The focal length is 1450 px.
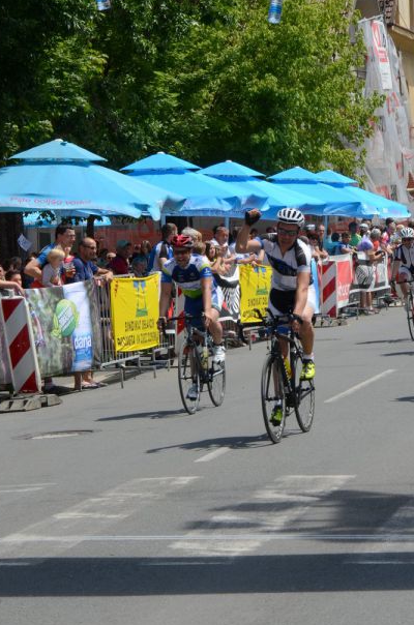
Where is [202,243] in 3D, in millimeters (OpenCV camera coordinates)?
(-50, -747, 15750)

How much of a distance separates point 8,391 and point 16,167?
14.0 feet

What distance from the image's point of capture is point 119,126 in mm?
30661

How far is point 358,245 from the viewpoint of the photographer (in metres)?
32.4

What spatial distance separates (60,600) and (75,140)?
22.8 metres

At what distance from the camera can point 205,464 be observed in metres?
11.3

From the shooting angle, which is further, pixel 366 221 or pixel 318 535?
pixel 366 221

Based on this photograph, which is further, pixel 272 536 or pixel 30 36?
pixel 30 36

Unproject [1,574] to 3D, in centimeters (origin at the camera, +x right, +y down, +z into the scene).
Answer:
(-108, 138, 766)

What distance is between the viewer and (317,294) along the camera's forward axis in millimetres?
27796

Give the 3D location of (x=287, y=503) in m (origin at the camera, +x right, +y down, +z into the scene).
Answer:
(0.52, 1.23, 9.38)

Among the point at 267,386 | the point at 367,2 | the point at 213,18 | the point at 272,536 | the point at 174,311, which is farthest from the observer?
the point at 367,2

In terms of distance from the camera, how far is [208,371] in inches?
588

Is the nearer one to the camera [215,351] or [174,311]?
[215,351]

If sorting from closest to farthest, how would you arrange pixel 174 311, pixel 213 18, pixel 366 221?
1. pixel 174 311
2. pixel 213 18
3. pixel 366 221

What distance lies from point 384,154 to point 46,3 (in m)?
29.4

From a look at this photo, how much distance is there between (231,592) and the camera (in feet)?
23.0

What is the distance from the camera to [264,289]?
25408 millimetres

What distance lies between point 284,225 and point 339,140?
31.8 metres

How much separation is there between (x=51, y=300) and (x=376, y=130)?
3421cm

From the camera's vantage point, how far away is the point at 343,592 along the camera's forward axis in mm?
6929

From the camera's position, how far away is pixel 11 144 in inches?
909

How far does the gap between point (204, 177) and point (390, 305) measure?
33.8 ft
